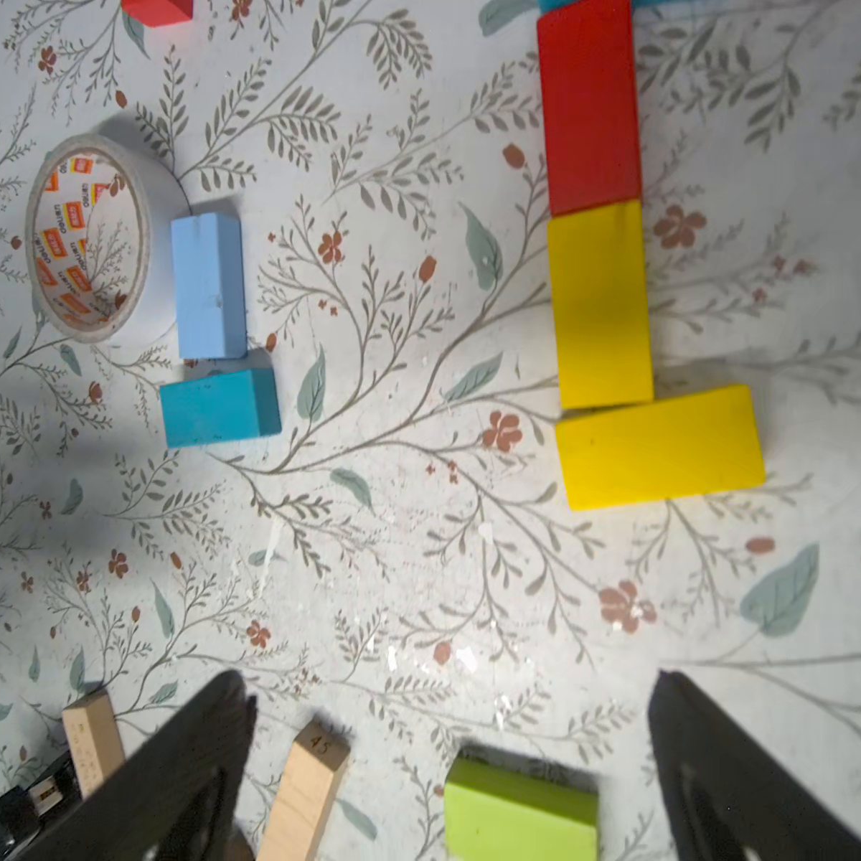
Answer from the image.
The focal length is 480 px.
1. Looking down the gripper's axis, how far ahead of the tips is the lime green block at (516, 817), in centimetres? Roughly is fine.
4 cm.
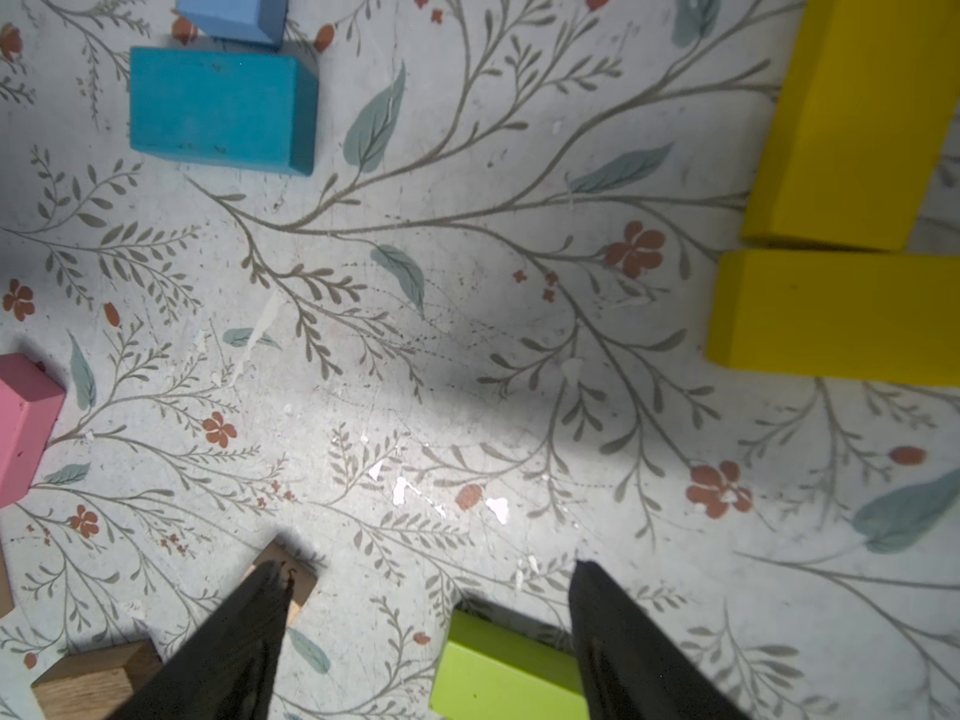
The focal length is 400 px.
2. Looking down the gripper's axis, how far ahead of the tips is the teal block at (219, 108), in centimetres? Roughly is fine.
8 cm.
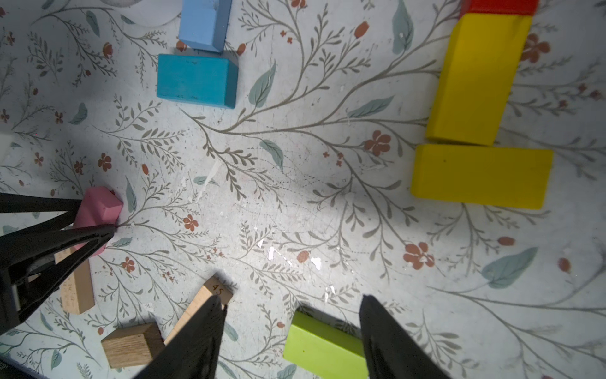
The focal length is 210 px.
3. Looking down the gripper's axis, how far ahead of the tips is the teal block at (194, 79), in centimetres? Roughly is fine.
11 cm.
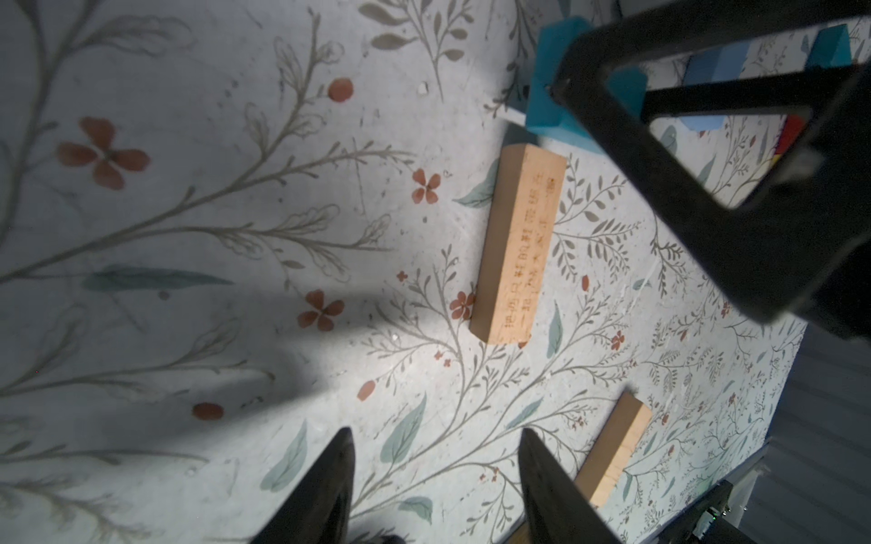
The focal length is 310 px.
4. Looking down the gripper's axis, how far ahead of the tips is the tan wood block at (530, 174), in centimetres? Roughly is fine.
6 cm.
